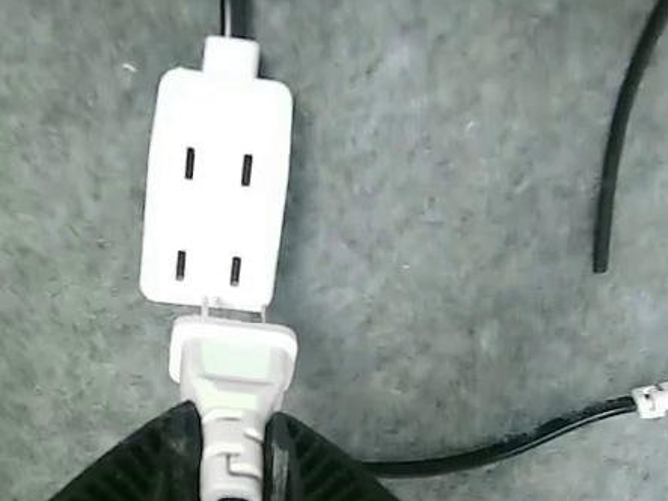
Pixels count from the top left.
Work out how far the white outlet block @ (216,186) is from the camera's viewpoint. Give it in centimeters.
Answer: 14.2 centimeters
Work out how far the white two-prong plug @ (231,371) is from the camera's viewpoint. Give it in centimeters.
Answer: 13.6 centimeters
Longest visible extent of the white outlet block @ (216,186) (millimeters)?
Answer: 56 millimeters
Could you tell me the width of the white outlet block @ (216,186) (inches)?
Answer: 1.1 inches
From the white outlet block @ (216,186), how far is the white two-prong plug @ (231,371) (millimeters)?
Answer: 39 millimeters
